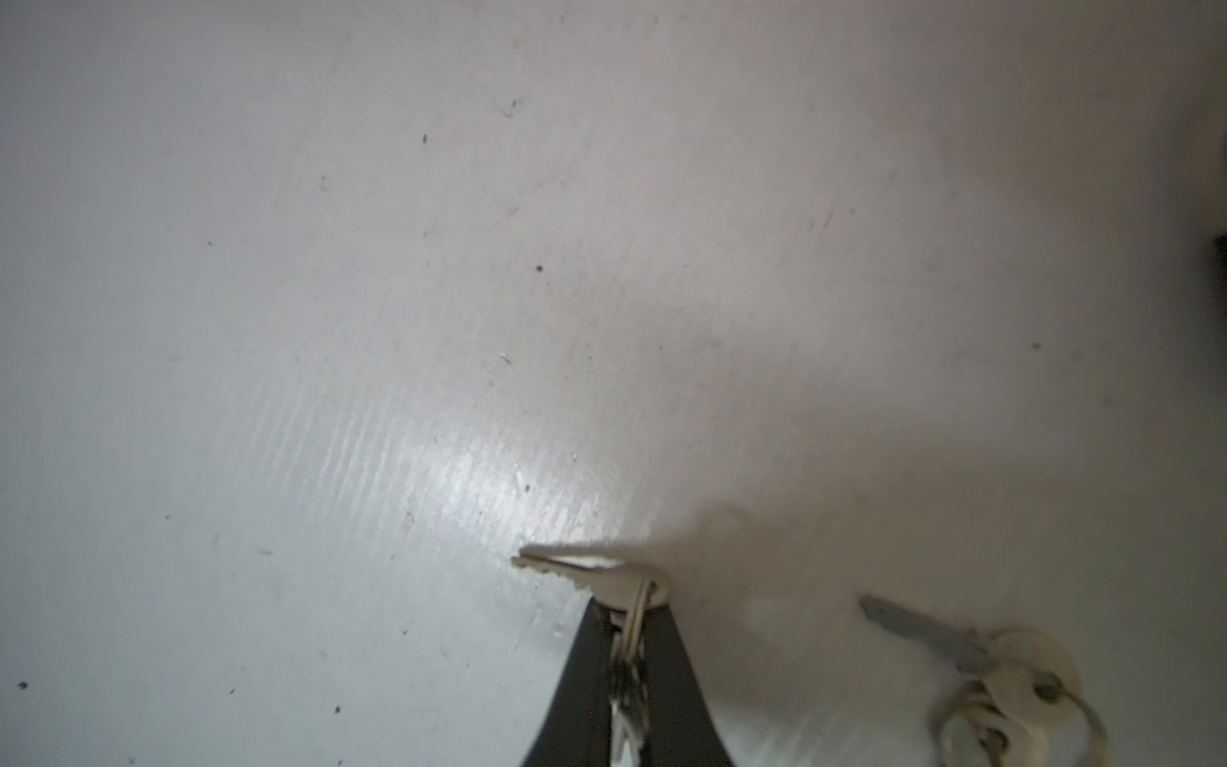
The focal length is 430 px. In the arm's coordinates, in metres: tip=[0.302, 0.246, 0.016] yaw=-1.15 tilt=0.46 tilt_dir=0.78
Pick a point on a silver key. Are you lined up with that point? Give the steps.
Silver key: pixel (615, 581)
Going straight down, the gripper lands at: (629, 598)
Gap right in the image ≈ -0.002 m
Gap up in the image ≈ 0.004 m
Image right, in the arm's axes = (cos(yaw), sin(yaw)) = (cos(-1.15), sin(-1.15)) = (0.408, -0.913)
Image up, in the arm's axes = (-sin(yaw), cos(yaw)) = (0.913, 0.408)
Move = gap right · image right + gap up · image up = -0.002 · (0.408, -0.913) + 0.004 · (0.913, 0.408) = (0.003, 0.003) m
New position = tip + move = (0.302, 0.246) + (0.003, 0.003) = (0.305, 0.249) m
Length of the move = √(0.003² + 0.003²) = 0.004 m
Lined up (within 0.02 m)? 0.004 < 0.02, so yes
